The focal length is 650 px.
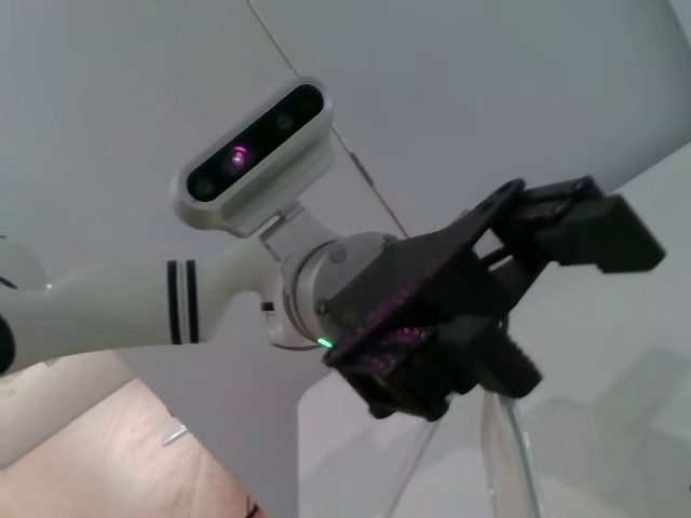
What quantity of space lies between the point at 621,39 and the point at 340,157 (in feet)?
1.028

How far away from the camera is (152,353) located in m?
0.754

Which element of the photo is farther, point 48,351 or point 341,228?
point 341,228

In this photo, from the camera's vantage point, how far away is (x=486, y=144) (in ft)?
2.314

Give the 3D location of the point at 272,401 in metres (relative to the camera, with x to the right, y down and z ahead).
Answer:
(-0.097, 0.171, 0.792)

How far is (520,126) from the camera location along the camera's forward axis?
27.65 inches

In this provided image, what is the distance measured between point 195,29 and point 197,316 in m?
0.323

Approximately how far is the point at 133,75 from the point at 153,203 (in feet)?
0.430

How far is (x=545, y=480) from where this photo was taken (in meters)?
0.462

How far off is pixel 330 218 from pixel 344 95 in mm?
131

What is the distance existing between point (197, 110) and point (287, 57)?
10.6cm

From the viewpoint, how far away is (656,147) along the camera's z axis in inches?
28.80

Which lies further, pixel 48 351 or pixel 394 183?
pixel 394 183

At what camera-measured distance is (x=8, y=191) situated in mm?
673

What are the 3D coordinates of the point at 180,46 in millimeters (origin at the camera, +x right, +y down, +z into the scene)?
(-167, -208, 640)

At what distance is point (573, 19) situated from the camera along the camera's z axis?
66.8 cm

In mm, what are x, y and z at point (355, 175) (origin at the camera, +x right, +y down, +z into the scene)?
(3, -91, 697)

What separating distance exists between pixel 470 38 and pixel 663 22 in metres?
0.204

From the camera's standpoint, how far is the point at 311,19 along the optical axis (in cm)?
64.0

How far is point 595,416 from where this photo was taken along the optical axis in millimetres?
484
